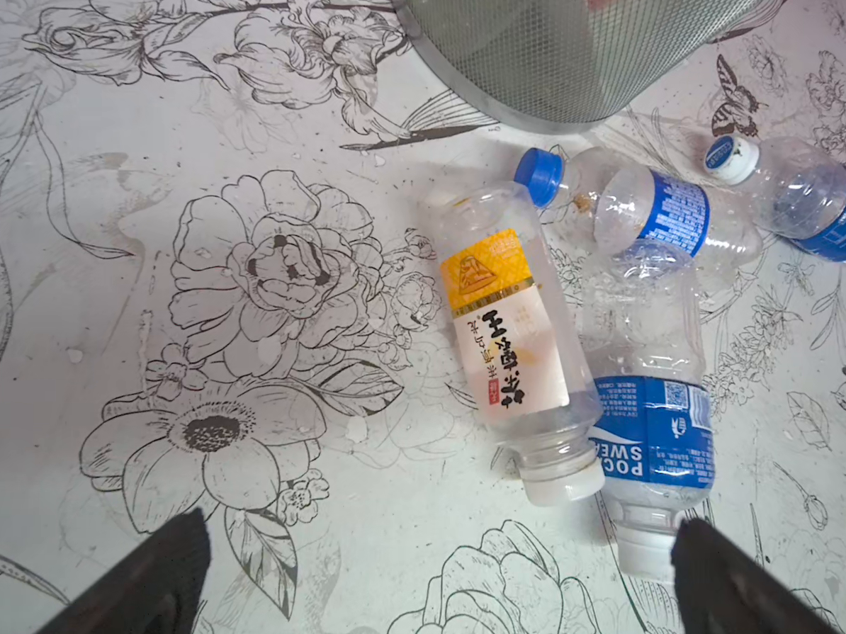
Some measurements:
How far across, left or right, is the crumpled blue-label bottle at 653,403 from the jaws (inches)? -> Roughly 4.3in to the right for the crumpled blue-label bottle at 653,403.
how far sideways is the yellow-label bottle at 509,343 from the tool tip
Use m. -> 0.034m to the right, more or less.
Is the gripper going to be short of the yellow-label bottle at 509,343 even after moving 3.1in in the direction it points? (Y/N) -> Y
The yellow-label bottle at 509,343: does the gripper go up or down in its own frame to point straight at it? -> In the gripper frame, the vertical direction toward the yellow-label bottle at 509,343 is down.
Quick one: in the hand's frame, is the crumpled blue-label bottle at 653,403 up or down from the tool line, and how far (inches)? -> For the arm to point straight at the crumpled blue-label bottle at 653,403, its up/down shift in the end effector's frame is 3.0in down.
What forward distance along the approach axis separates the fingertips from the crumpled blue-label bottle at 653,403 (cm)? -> 12.7cm in the pointing direction.
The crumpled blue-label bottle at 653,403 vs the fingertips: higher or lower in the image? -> In the image, the crumpled blue-label bottle at 653,403 appears higher than the fingertips.
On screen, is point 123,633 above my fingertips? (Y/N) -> N.
